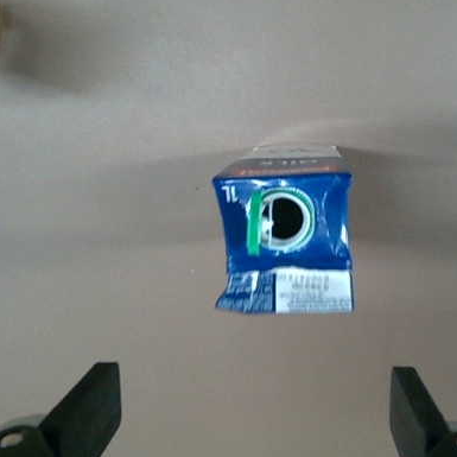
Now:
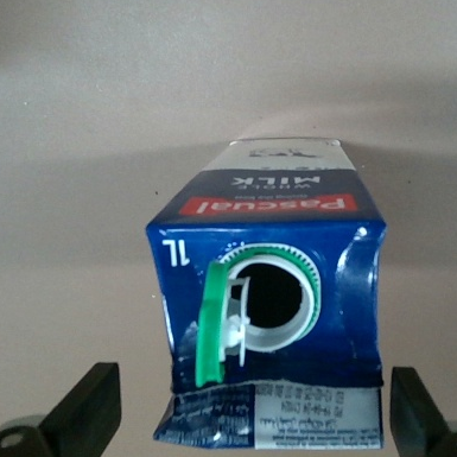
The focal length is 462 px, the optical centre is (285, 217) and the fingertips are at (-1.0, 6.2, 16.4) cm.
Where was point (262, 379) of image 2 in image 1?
[280, 266]
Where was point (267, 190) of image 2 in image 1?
[282, 166]
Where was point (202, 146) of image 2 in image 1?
[232, 152]
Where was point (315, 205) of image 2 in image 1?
[311, 170]
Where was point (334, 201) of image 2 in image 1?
[323, 167]
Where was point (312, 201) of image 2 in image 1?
[310, 168]
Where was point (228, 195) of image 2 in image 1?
[258, 168]
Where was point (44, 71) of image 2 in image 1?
[116, 98]
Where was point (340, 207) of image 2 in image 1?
[326, 169]
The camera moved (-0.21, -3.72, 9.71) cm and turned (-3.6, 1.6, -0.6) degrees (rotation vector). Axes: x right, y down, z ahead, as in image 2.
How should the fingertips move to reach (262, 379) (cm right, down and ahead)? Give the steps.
In image 1: (280, 266)
Lens distortion: small
With the camera's turn undone = (280, 266) rotated by (3.6, -1.6, 0.6) degrees = (267, 237)
Parallax in y = 237 − 379 = -142 px
Pixels from centre = 237 − 217 = 20 px
Depth = (focal length × move down − pixels from centre × move ahead) ÷ parallax = (462 × (-3.72) − 20 × 9.71) ÷ (-142) = (-1718.64 − 194.2) ÷ (-142) = -1912.84 ÷ (-142) = 13.5 cm
Right of the camera = (x − centre x) × depth ÷ focal length = (262 − 285) × 13.5 ÷ 462 = -0.7 cm
Down from the camera = (y − centre y) × depth ÷ focal length = (379 − 217) × 13.5 ÷ 462 = 4.7 cm
Offset = (right, down, depth) − fingertips = (-0.7, 4.7, 13.5) − (-1.0, 6.2, 16.4) = (0.3, -1.5, -2.9) cm
Between the fingers? maybe
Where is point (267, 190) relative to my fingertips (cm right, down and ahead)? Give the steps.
In image 1: (282, 166)
Lens distortion: small
With the camera's turn undone = (282, 166) rotated by (3.6, -1.6, 0.6) degrees = (270, 136)
Parallax in y = 136 − 190 = -54 px
Pixels from centre = 136 − 217 = -81 px
Depth = (focal length × move down − pixels from centre × move ahead) ÷ parallax = (462 × (-3.72) − (-81) × 9.71) ÷ (-54) = (-1718.64 − (-786.51)) ÷ (-54) = -932.13 ÷ (-54) = 17.3 cm
Right of the camera = (x − centre x) × depth ÷ focal length = (267 − 285) × 17.3 ÷ 462 = -0.7 cm
Down from the camera = (y − centre y) × depth ÷ focal length = (190 − 217) × 17.3 ÷ 462 = -1.0 cm
Offset = (right, down, depth) − fingertips = (-0.7, -1.0, 17.3) − (-1.0, 6.2, 16.4) = (0.3, -7.2, 0.9) cm
Between the fingers? no
